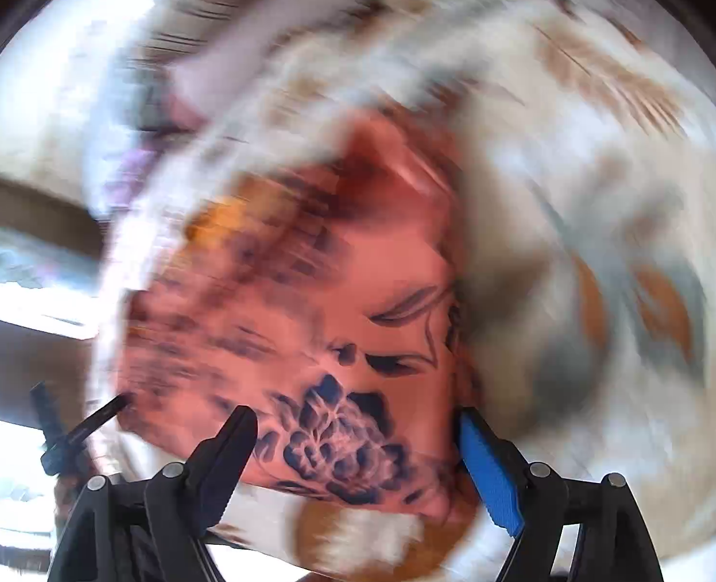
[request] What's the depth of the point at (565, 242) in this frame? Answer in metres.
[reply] I'd say 0.117 metres.
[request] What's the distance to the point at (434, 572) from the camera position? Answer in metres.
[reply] Around 0.099 metres.
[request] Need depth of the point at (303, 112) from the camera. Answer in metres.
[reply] Approximately 0.304 metres.
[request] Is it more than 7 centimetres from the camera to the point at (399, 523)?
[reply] yep
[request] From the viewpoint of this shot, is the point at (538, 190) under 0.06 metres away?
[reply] nope
